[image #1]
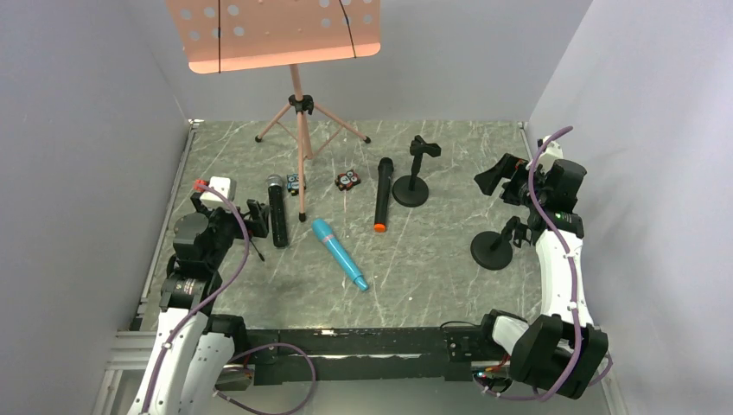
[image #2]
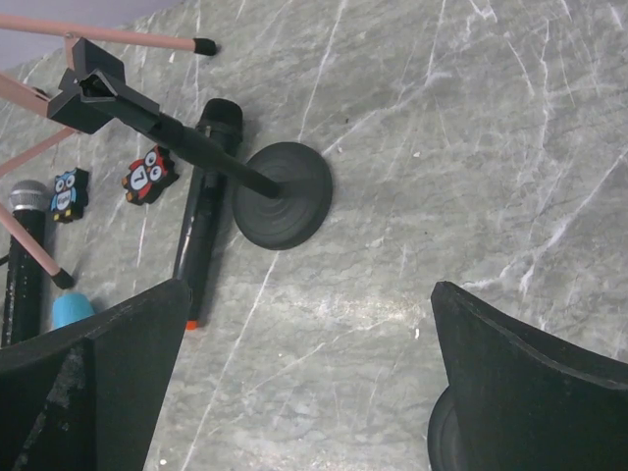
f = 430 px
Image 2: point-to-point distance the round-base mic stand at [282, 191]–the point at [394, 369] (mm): 191
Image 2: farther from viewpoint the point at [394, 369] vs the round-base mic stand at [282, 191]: round-base mic stand at [282, 191]
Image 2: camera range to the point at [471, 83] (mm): 364
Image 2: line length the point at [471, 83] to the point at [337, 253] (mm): 190
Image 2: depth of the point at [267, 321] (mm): 408
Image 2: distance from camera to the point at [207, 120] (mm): 443
